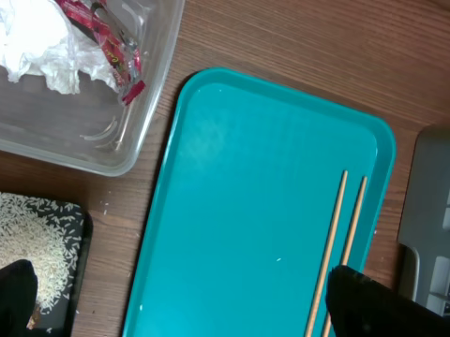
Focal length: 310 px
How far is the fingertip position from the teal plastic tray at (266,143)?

0.306 m

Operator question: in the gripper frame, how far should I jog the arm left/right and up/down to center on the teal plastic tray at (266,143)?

0.103 m right / 0.064 m down

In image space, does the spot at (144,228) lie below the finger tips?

no

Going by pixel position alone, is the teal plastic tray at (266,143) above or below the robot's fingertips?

above

